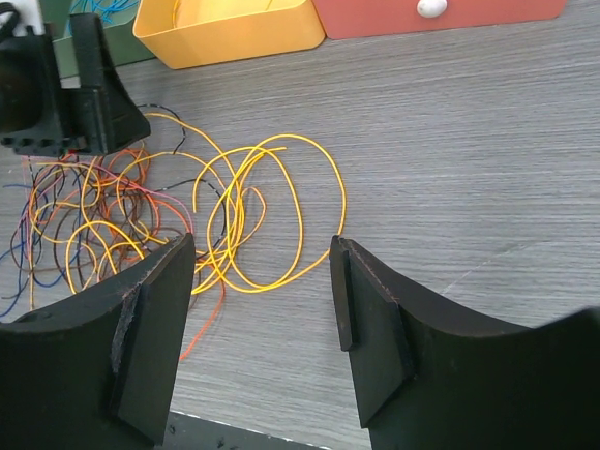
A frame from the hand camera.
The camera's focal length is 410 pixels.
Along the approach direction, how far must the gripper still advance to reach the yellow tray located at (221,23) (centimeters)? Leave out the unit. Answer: 26.7
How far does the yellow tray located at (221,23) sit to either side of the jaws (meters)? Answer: 0.041 left
